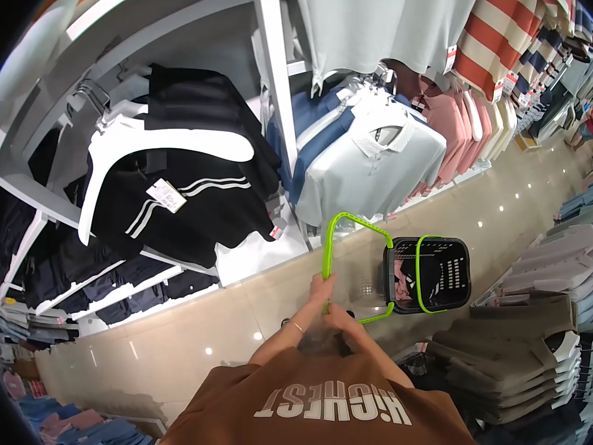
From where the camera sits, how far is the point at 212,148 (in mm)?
348

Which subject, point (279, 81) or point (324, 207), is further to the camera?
point (324, 207)

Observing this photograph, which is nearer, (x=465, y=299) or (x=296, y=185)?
(x=296, y=185)

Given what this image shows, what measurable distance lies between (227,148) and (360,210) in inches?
30.72

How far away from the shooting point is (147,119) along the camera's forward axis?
0.308m

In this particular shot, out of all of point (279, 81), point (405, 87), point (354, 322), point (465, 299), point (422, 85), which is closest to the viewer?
point (279, 81)

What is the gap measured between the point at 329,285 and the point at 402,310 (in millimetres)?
587

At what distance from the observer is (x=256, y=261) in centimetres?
133.2

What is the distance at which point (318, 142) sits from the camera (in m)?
0.557

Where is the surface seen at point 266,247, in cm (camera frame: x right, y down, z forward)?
(-17.8, 15.2, 135.9)

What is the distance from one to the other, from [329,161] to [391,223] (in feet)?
3.543

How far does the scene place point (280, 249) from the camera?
1.353 m

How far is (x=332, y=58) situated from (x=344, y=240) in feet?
3.869

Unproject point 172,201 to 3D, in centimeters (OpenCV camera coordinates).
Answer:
(-29.3, -5.1, 47.7)

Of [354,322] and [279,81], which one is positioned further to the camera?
[354,322]

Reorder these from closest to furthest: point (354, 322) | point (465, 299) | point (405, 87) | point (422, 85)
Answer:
point (354, 322), point (422, 85), point (405, 87), point (465, 299)

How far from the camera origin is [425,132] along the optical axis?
1.738 ft

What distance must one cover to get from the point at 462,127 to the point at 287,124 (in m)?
0.607

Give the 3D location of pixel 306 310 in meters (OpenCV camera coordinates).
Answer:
(0.023, 0.205, 0.503)

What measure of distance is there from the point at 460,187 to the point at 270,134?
1.614 m

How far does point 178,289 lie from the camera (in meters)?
1.288

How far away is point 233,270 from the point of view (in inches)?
53.71

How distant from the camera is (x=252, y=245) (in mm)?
1369
